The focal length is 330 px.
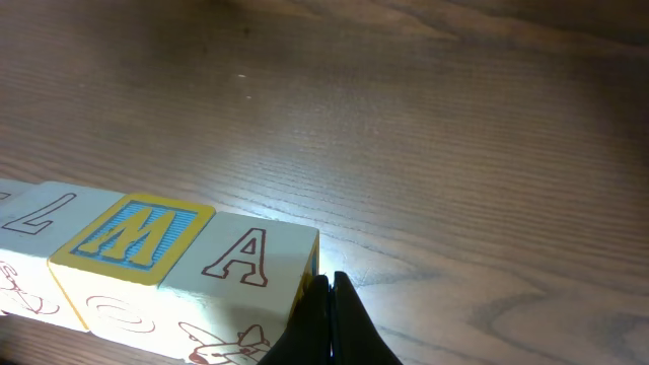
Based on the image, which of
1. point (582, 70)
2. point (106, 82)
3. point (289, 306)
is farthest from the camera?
point (106, 82)

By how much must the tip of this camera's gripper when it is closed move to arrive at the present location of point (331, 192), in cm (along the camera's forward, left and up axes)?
(17.4, -0.8, 2.6)

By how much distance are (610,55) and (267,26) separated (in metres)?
0.252

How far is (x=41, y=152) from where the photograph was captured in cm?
29.9

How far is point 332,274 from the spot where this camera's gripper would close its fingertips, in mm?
189

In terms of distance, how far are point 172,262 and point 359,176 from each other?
19.3cm

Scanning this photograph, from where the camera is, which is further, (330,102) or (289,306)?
(330,102)

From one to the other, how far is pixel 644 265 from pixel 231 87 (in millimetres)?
347

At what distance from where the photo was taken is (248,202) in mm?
279

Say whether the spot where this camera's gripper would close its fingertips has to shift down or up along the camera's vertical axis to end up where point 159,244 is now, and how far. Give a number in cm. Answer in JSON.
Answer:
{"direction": "up", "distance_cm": 1.7}

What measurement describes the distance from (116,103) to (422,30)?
0.854 ft

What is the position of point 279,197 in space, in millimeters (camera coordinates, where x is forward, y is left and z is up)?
(275, 35, -13)

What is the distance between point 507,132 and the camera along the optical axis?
0.246 meters

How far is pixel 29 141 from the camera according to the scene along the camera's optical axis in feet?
0.981

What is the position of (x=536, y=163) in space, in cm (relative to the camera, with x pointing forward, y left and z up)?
(24.7, -16.3, 1.3)

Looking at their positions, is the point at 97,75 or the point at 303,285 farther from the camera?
the point at 97,75

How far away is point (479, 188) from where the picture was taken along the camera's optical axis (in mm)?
254

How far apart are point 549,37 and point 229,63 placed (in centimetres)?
24.1

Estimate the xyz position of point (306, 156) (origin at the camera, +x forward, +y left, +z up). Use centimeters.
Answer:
(26.7, 1.2, 2.0)

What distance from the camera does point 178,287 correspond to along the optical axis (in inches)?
3.14

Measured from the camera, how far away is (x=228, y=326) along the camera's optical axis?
8.1cm

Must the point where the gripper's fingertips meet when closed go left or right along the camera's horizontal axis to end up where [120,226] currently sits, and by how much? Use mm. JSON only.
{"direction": "left", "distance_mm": 61}

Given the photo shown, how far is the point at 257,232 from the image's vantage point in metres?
0.096

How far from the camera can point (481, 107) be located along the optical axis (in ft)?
0.809

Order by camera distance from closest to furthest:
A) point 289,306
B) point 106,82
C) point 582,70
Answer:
point 289,306 → point 582,70 → point 106,82

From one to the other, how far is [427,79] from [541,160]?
0.345 feet

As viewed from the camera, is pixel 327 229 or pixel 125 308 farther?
pixel 327 229
